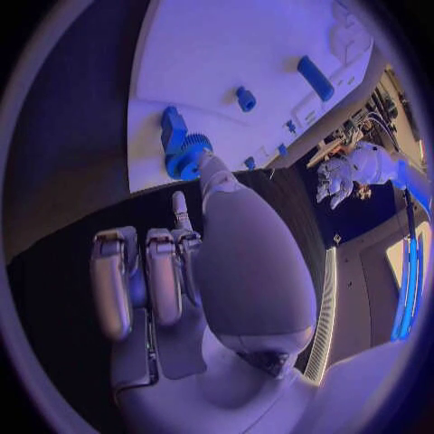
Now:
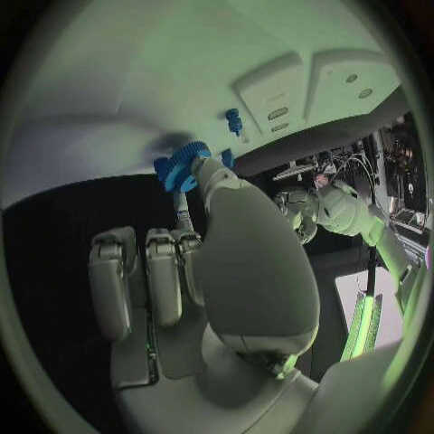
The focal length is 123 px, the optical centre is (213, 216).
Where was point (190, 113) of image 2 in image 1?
[274, 127]
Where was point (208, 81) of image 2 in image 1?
[285, 112]
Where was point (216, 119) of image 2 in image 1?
[282, 127]
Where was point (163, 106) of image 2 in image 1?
[267, 125]
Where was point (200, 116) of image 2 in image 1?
[277, 127]
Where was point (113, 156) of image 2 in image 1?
[232, 155]
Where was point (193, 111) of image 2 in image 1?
[276, 126]
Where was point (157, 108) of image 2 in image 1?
[265, 126]
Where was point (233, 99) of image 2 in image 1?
[291, 116]
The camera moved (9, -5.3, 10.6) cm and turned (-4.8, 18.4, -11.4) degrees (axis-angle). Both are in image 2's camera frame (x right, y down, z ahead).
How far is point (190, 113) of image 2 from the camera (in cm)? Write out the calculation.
Same point in image 1: (274, 127)
Lens distortion: too large to triangulate
Depth by eye ≈ 8.8 cm
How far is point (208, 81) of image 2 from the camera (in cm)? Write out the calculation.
Same point in image 1: (285, 112)
Lens distortion: too large to triangulate
Depth by eye ≈ 6.2 cm
